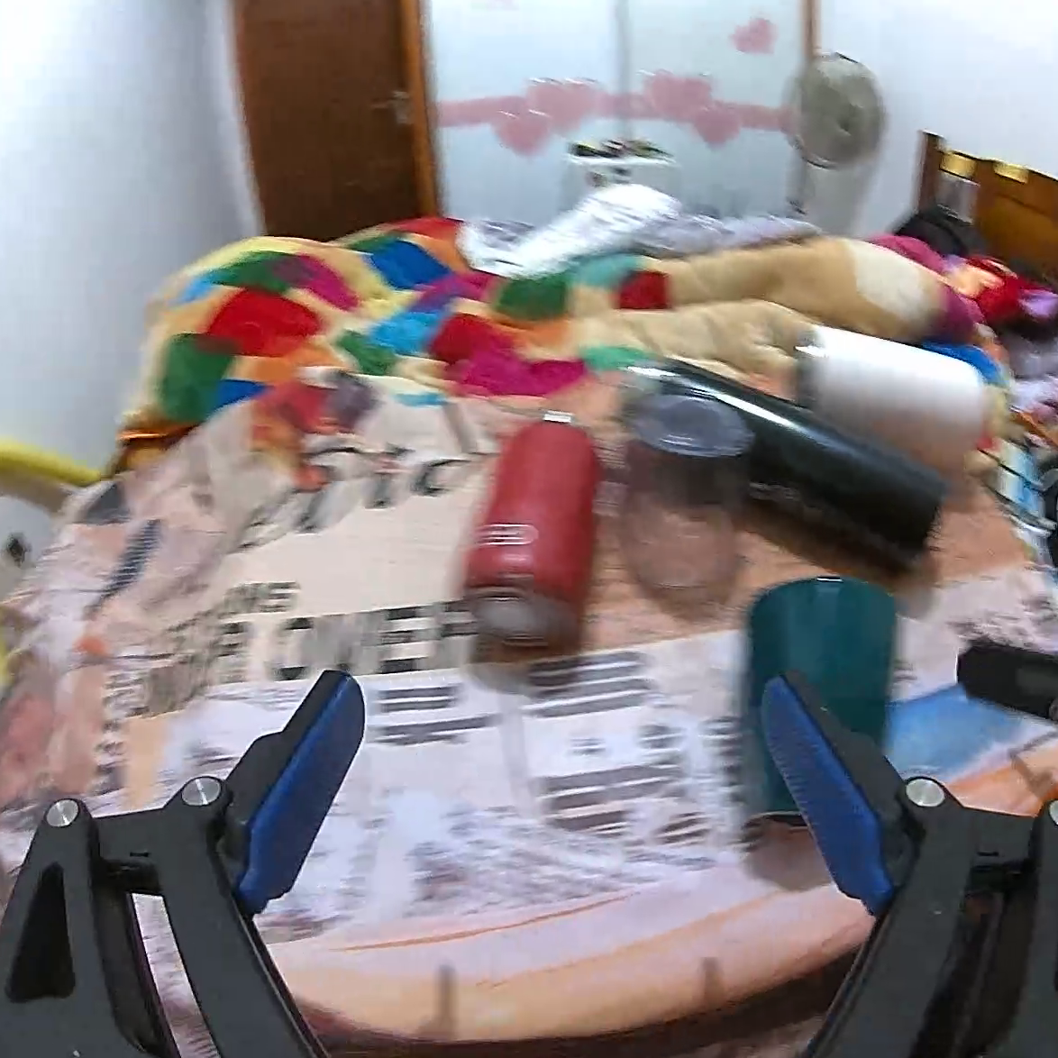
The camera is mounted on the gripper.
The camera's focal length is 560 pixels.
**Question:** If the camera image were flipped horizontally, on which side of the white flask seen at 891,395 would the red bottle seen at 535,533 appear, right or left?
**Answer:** Right

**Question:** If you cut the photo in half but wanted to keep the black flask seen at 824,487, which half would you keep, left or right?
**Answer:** Right

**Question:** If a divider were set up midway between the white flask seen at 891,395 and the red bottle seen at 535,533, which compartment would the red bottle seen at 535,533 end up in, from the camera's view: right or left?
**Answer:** Left

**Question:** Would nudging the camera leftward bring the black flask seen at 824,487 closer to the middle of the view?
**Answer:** No

